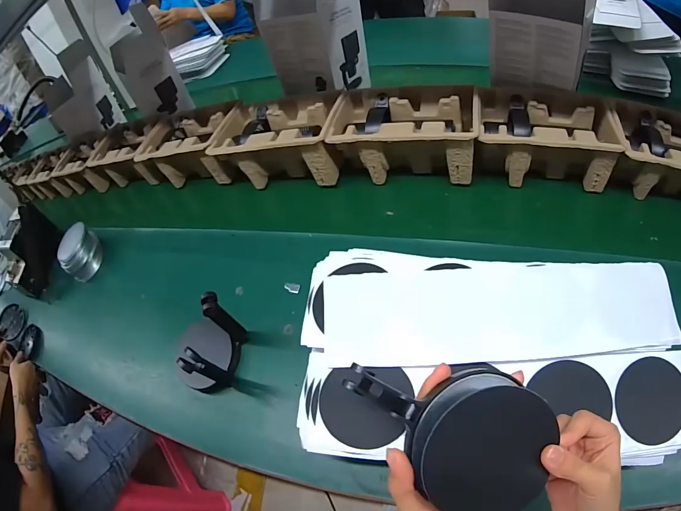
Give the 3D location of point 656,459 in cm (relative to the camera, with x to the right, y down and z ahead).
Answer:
(31.5, 21.4, 24.3)

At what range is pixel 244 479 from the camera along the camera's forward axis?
108.6 cm

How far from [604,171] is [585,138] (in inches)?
2.78

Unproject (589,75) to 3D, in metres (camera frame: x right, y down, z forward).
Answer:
(0.569, -0.449, 0.685)

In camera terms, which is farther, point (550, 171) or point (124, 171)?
point (124, 171)

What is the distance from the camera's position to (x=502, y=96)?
1.714 ft

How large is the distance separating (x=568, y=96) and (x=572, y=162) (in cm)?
12.2

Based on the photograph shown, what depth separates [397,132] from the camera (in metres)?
0.507

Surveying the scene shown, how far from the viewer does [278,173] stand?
0.673 m

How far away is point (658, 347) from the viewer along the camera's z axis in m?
0.282

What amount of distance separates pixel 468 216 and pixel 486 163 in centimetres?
8.8

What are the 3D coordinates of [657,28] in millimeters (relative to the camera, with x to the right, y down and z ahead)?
(648, -524, 489)

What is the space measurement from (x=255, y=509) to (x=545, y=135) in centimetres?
128.6

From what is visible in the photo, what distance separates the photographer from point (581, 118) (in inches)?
18.70

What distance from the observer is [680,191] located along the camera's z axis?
1.416 feet

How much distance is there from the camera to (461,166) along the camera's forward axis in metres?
0.525

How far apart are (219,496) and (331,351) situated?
1064 millimetres

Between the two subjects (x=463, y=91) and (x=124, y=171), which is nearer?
(x=463, y=91)

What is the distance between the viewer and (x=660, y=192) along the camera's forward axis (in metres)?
0.457

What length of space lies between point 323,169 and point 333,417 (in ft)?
1.250
